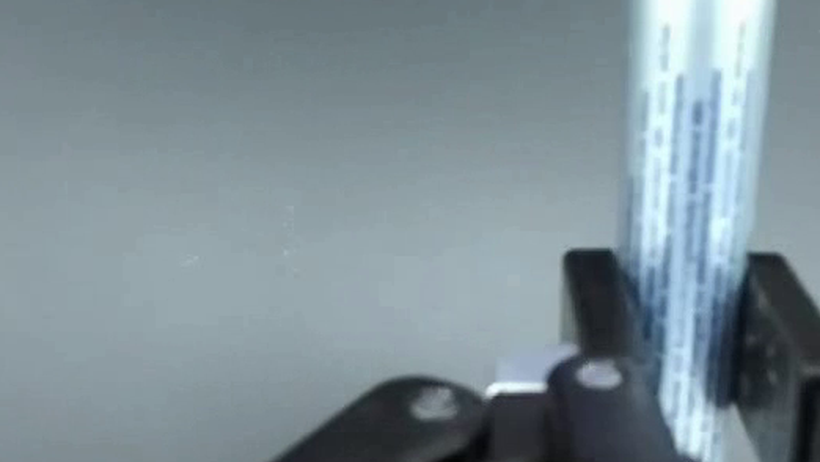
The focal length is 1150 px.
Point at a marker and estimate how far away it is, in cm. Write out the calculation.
Position in the image: (699, 117)
Edges: (627, 182), (756, 186)
Apparent size = sqrt((756 - 627)**2 + (186 - 182)**2) = 129 px
True size ~ 1.8 cm
Depth = focal length * true size / apparent size = 1150 * 1.8 / 129 = 16.0 cm
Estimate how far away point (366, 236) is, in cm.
37.2
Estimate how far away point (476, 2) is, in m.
0.397
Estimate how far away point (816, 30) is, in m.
0.411
